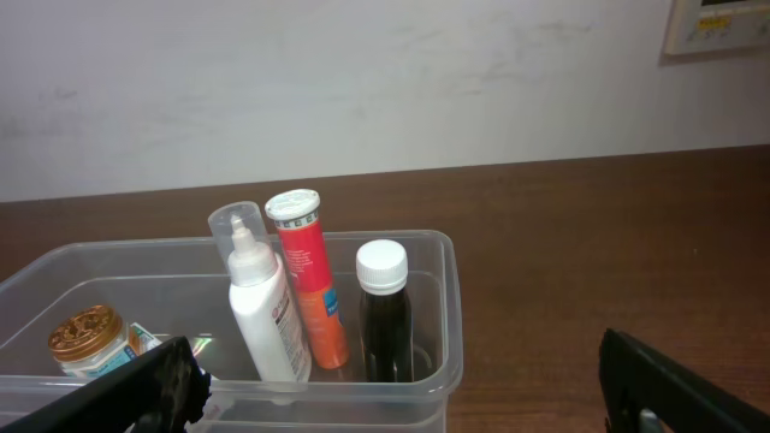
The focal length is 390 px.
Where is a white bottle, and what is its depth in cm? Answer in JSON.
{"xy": [262, 307], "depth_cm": 23.0}
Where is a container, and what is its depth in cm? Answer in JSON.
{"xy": [161, 280], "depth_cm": 32.0}
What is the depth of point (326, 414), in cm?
17.9
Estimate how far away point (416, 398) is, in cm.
16.7
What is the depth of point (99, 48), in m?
0.57
